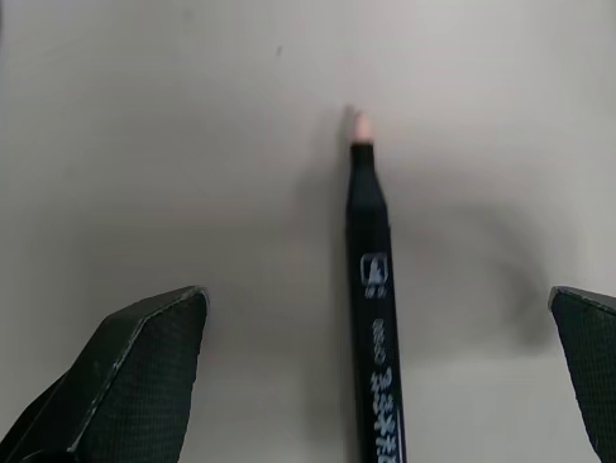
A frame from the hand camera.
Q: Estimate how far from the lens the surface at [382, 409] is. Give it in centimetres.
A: 9.9 centimetres.
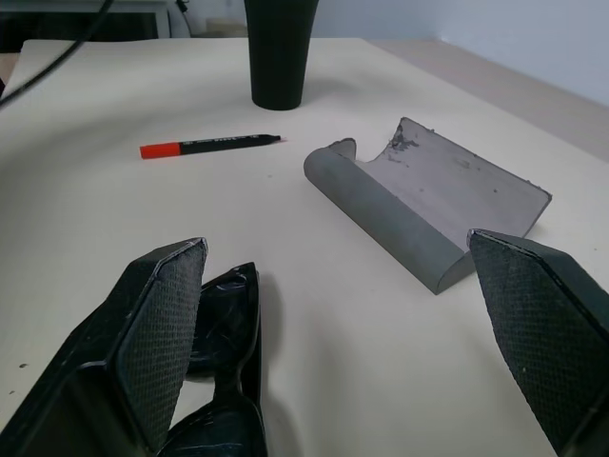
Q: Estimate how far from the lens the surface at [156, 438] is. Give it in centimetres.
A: 6.7 centimetres.
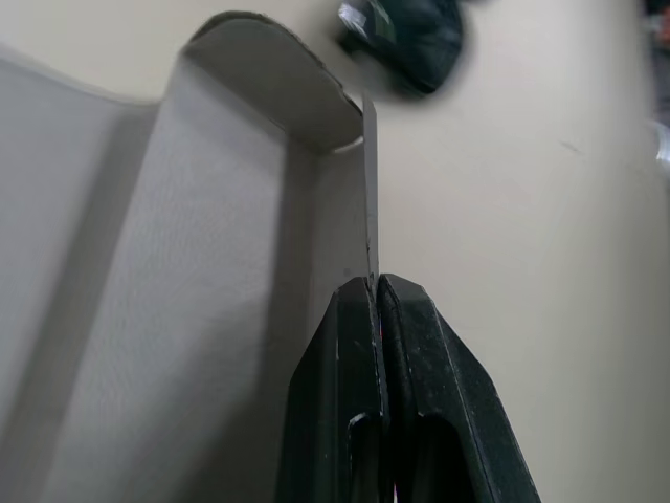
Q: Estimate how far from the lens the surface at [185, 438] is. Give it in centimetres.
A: 8.4 centimetres.
